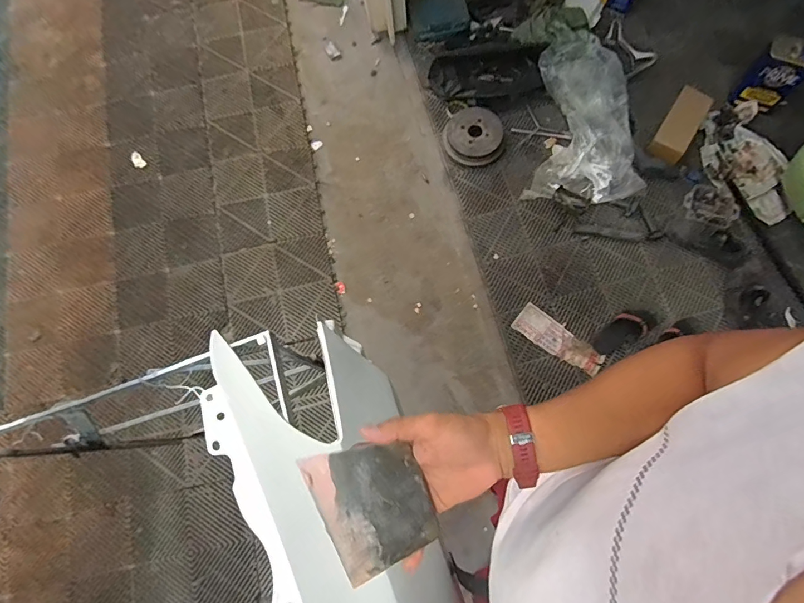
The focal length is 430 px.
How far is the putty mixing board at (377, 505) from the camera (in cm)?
40.9
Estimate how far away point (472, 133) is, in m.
1.631
